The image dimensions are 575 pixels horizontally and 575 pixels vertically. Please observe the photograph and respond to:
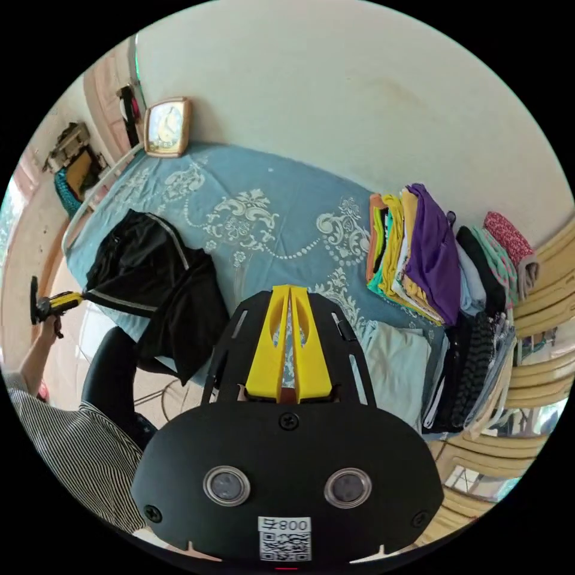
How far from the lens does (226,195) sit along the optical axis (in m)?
0.53

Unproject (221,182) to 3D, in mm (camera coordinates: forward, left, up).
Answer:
(539, 267, 427)

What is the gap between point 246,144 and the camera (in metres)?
0.59

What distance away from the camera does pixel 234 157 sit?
580mm

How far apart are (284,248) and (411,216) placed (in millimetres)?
378

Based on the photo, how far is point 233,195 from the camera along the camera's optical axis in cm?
52.9

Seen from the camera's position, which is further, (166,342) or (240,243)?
(240,243)

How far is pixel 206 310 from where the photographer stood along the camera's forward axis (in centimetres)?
41.0

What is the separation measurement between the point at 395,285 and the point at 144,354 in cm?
69.3

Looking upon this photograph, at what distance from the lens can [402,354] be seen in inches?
16.02

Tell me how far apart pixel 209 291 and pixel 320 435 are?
443mm

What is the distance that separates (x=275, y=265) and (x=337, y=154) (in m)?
0.55

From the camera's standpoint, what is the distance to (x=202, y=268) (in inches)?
16.86

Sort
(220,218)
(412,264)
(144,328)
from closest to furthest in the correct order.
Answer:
(412,264) → (144,328) → (220,218)

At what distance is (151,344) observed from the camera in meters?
0.36

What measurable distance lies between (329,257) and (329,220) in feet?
0.49

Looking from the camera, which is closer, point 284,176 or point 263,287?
point 263,287

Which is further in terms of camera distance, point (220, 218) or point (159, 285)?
point (220, 218)

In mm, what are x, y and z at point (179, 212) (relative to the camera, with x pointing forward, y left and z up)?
(493, 400, 292)

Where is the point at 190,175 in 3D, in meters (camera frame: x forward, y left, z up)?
(0.539, 0.428, 0.505)

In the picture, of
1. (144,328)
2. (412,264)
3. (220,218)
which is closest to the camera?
(412,264)

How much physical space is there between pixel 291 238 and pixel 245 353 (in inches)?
19.06

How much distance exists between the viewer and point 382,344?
15.67 inches
